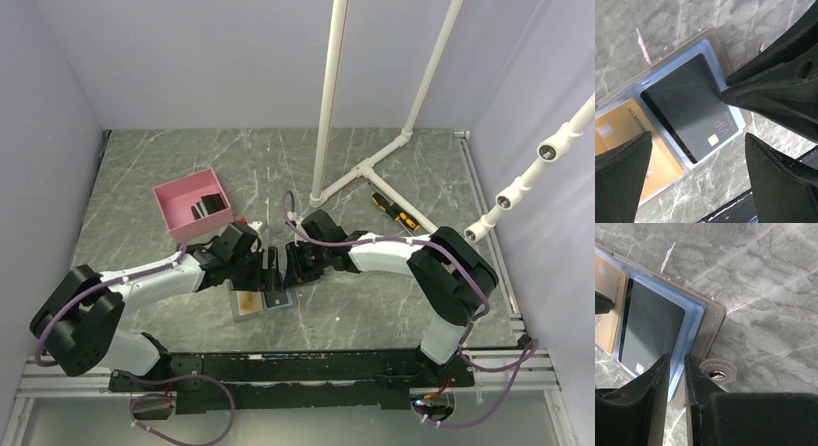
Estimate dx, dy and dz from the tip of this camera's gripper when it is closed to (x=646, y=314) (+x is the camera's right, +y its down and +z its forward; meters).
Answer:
(-0.024, -0.033, 0.004)

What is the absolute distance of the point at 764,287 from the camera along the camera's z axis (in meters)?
0.115

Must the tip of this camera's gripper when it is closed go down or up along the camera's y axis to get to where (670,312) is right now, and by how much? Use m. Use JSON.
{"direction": "up", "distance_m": 0.034}

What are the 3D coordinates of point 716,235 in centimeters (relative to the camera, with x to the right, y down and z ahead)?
(0.6, -5.7, 11.7)

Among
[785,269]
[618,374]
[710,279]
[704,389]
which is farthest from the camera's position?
[618,374]

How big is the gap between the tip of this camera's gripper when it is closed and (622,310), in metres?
0.063

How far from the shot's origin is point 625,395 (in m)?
0.072

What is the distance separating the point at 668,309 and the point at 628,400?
86 mm

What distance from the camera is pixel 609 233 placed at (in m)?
0.153

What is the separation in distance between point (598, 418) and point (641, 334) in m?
0.131

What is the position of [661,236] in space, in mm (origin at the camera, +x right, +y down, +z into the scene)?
(-31, -66, 133)

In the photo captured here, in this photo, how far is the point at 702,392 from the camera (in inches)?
3.13

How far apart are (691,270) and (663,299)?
28 millimetres

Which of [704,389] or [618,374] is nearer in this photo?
[704,389]

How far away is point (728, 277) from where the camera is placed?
0.122 metres

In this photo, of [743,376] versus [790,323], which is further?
[743,376]

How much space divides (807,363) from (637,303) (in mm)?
121

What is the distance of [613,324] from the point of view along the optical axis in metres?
0.172

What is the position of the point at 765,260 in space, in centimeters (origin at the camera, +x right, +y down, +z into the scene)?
(3.1, -3.9, 11.0)

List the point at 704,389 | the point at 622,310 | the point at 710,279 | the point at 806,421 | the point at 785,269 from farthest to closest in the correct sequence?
the point at 622,310 > the point at 710,279 > the point at 785,269 > the point at 704,389 > the point at 806,421

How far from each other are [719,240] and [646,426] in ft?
0.338

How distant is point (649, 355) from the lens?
163mm

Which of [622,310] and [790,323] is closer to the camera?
[790,323]

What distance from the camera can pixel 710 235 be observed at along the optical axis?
0.118 metres

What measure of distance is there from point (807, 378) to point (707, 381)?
0.063 meters

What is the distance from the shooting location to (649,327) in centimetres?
15.4

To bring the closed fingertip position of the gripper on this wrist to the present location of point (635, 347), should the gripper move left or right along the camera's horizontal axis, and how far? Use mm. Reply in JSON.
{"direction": "left", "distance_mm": 39}
